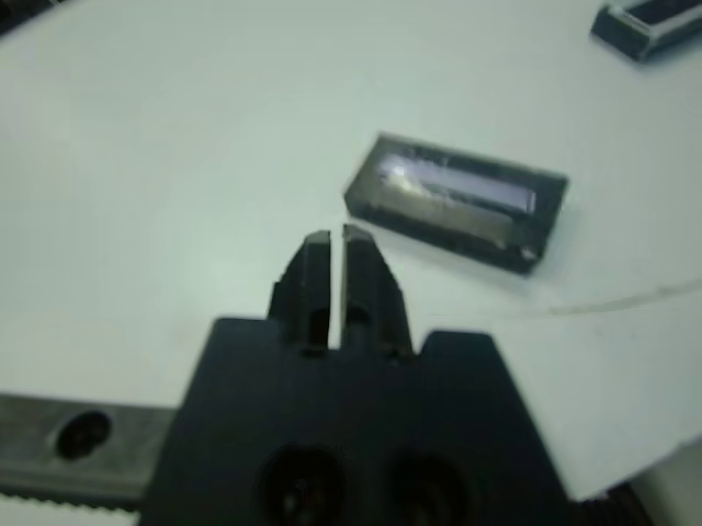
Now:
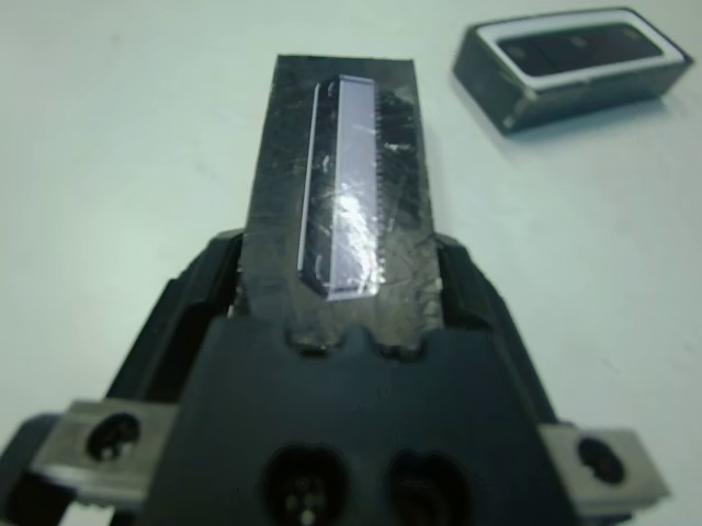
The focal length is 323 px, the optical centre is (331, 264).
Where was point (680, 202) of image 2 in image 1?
out of view
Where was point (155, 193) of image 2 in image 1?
[444, 142]
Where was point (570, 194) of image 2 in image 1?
[690, 90]
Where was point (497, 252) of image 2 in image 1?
[659, 129]
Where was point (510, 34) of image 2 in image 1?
[627, 2]
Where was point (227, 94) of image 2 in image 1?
[453, 81]
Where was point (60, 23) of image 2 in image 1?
[323, 65]
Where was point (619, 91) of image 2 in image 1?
out of view
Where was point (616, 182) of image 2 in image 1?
out of view
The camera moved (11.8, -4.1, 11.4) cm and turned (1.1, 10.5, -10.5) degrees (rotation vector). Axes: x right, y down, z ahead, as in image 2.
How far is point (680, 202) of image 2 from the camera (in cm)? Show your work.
Same point in image 1: out of view, so can't triangulate
Depth by eye ~ 13.4 cm
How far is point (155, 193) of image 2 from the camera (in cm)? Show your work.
Same point in image 1: (444, 142)
Lens distortion: small
Without the rotation = (444, 142) rotated by (-1.1, -10.5, 10.5) degrees = (399, 171)
Parallax in x = 399 - 155 = 244 px
Pixels from centre = 399 - 331 = 68 px
Depth = (focal length * move right - pixels from centre * move ahead) / parallax = (323 * 11.8 - 68 * 11.4) / 244 = (3811.4 - 775.2) / 244 = 3036.2 / 244 = 12.4 cm
